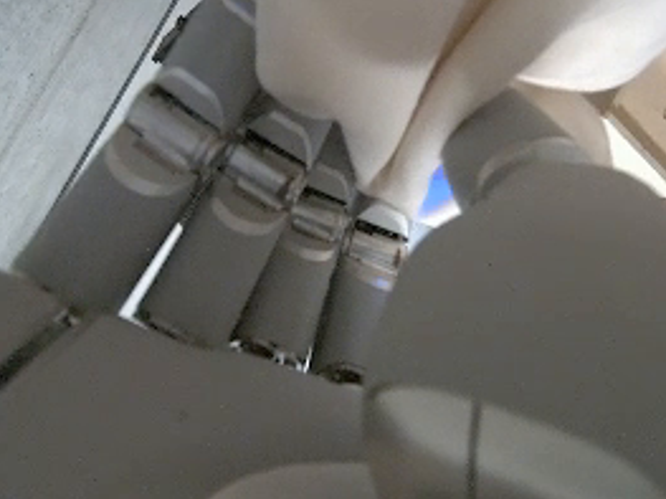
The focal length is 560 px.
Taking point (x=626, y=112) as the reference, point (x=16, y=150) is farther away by 2.7 ft.
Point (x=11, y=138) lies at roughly 4.2 ft from the camera.
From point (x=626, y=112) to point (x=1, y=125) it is 3.8 ft.
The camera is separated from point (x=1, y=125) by 3.9 ft.
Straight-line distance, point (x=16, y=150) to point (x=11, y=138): 0.3 ft.
